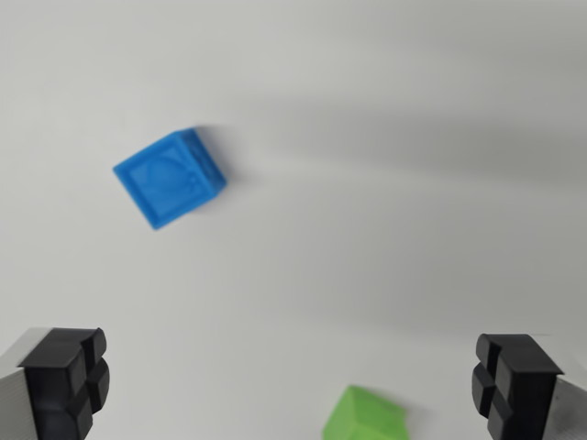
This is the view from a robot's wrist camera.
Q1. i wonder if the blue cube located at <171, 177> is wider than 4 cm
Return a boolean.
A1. true

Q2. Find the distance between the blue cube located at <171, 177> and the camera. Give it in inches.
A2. Its depth is about 13.4 in.

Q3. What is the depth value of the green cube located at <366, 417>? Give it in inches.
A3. 15.3 in.

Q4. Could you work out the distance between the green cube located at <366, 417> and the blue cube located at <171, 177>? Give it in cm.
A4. Straight line: 25.1 cm.

